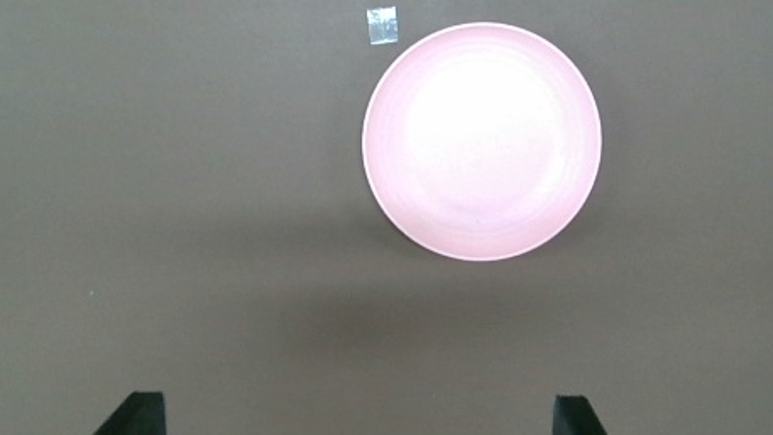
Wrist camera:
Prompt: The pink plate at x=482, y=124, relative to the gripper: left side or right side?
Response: Right.

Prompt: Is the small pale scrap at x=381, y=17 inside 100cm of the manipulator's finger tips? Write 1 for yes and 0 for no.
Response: 1

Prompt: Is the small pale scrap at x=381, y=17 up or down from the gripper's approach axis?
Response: Up.

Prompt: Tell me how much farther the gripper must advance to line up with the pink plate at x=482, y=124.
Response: 40cm.

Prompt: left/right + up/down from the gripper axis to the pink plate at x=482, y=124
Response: Right 8cm, up 6cm.

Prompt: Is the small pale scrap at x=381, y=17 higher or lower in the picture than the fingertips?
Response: Higher.

